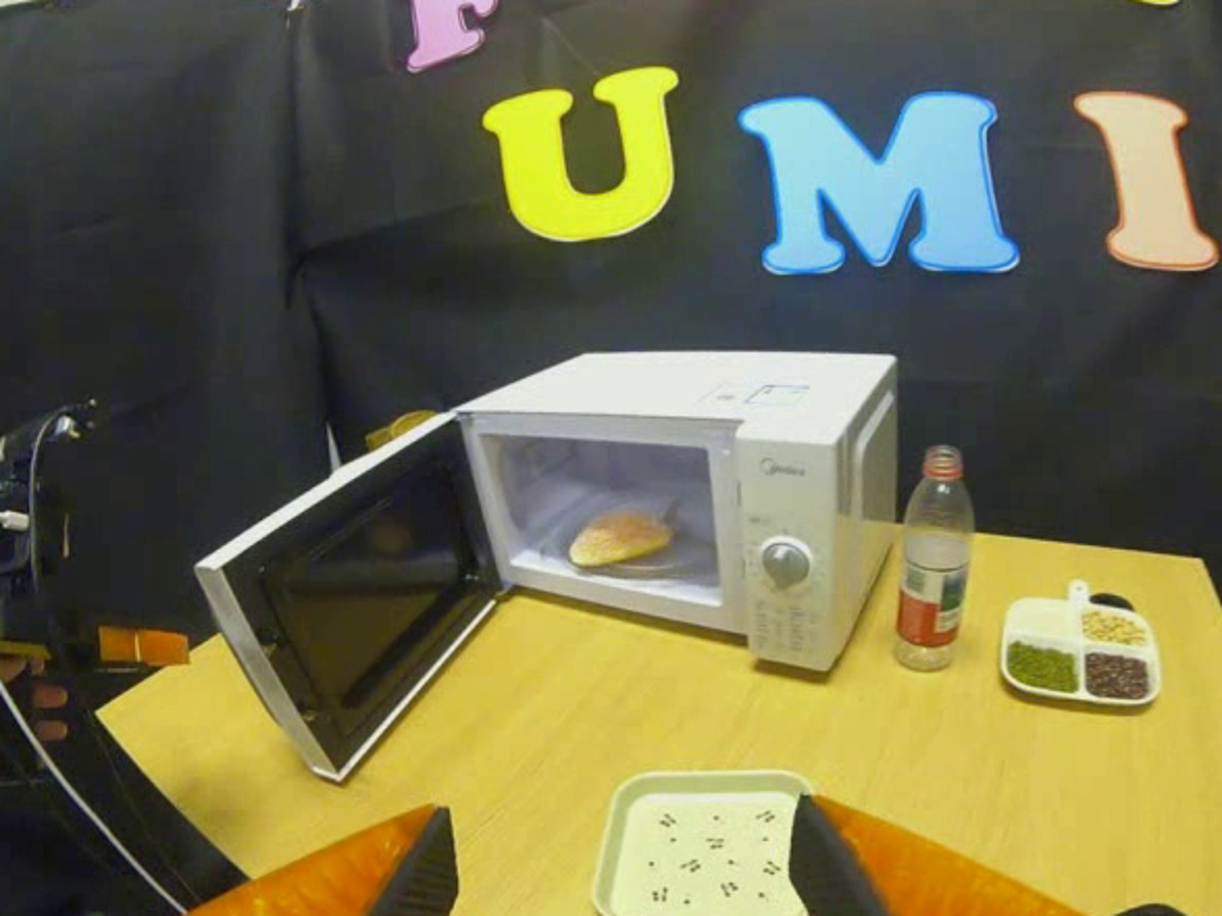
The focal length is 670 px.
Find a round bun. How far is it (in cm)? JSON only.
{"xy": [621, 538], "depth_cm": 73.6}
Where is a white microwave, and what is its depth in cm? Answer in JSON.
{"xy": [808, 465], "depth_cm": 46.7}
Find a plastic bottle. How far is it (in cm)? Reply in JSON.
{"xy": [935, 558], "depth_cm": 49.5}
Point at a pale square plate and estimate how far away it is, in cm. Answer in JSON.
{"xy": [704, 850], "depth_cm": 41.0}
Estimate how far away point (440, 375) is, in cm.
109.2
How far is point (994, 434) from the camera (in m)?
0.71
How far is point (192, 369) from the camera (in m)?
1.04
